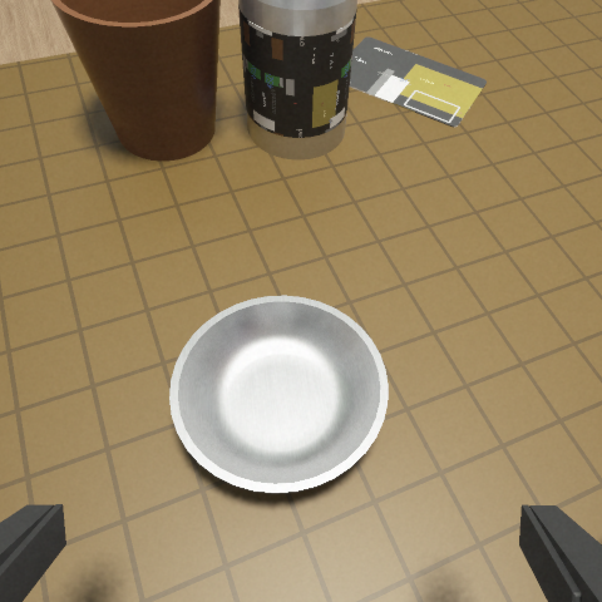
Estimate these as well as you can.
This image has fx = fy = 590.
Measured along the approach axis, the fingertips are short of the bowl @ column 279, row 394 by 10.2cm.
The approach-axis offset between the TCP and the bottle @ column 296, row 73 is 16.8cm.
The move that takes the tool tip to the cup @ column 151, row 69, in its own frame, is 7.2cm to the left, 12.6cm up and 15.1cm forward.
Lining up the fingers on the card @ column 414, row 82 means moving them 5.7cm to the right and 14.0cm up.
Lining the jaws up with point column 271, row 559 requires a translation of 1.3cm to the left and 5.1cm down.
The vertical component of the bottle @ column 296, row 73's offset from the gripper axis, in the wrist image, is 12.8cm up.
